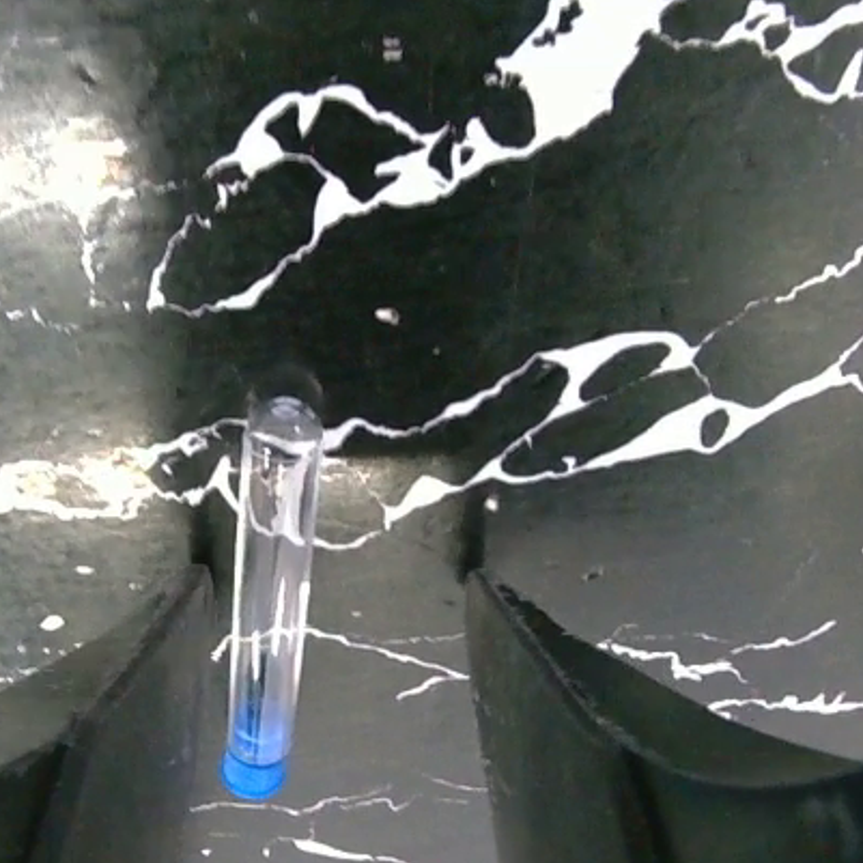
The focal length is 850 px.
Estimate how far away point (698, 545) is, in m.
0.150
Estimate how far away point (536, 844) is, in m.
0.090
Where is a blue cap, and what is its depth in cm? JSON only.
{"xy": [248, 780], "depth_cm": 16.4}
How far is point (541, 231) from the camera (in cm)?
11.7
